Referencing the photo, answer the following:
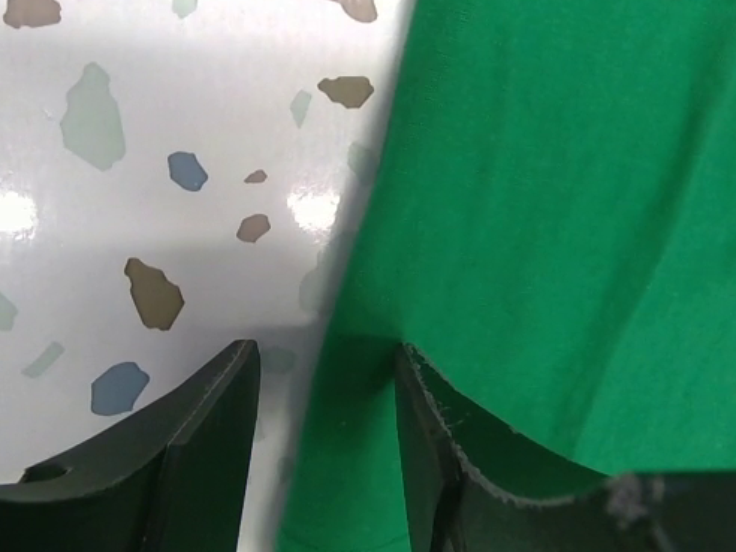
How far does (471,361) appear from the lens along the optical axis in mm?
175

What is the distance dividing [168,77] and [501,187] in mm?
89

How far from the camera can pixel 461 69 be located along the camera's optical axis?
14.3 cm

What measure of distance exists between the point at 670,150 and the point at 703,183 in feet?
0.063

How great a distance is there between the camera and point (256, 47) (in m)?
0.126

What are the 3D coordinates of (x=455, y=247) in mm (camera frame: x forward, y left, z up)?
(160, -24, 8)

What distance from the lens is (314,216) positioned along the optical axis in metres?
0.145

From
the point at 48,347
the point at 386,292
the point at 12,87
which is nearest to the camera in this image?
the point at 12,87

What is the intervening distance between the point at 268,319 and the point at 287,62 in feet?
0.208

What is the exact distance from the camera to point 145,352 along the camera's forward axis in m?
0.141

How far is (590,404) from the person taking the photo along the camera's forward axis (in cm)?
19.7

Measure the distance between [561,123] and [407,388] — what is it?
0.089 metres

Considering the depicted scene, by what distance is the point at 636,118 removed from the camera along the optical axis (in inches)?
6.58

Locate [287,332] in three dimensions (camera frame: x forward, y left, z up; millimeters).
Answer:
(154, 21, -15)

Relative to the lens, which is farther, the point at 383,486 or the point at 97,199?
the point at 383,486

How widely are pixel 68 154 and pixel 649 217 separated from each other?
0.532 feet

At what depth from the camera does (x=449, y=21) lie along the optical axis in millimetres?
138

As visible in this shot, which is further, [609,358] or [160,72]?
[609,358]

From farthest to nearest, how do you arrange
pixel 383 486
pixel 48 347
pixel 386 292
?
pixel 383 486
pixel 386 292
pixel 48 347

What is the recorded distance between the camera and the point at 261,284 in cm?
14.6

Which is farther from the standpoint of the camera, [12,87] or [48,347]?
[48,347]

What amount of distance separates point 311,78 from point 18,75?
60 mm

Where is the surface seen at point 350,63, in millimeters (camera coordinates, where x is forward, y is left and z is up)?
(135, 4, 50)
